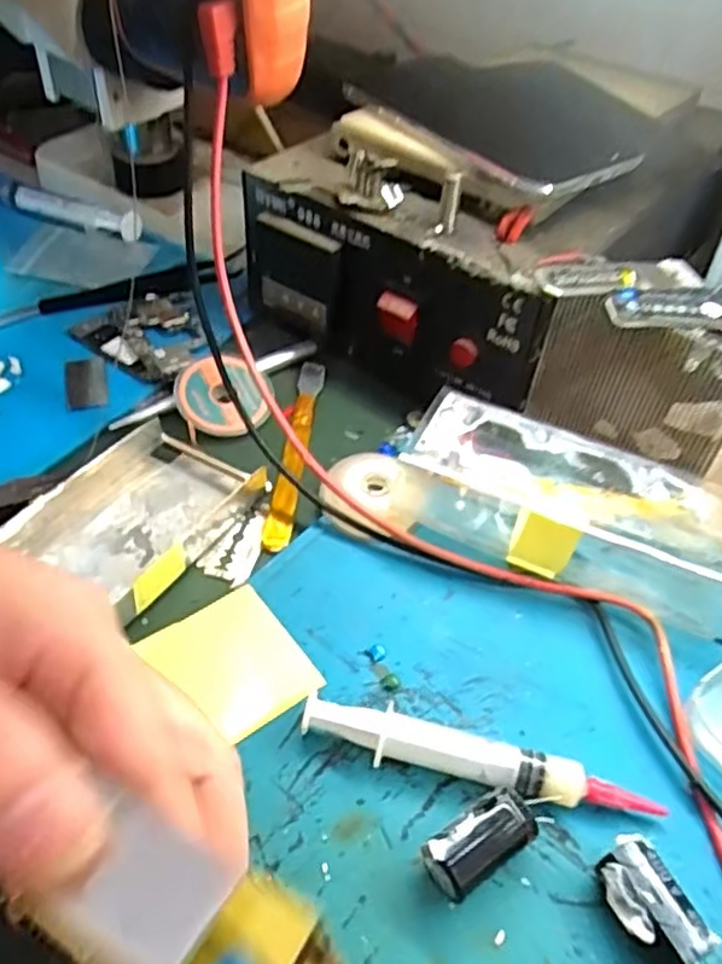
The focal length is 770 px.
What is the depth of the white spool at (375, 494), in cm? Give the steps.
Edge pixels: (318, 494), (419, 494)
True span ≈ 4.2 cm
Apparent span = 419 − 318 = 101 px
Distance = focal length × true span / apparent span = 770 × 4.2 / 101 = 32.0 cm
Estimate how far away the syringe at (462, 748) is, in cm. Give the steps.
Edge pixels: (300, 727), (665, 808)
True span ≈ 11.9 cm
Apparent span = √((665 − 300)² + (808 − 727)²) = 374 px
Distance = focal length × true span / apparent span = 770 × 11.9 / 374 = 24.5 cm
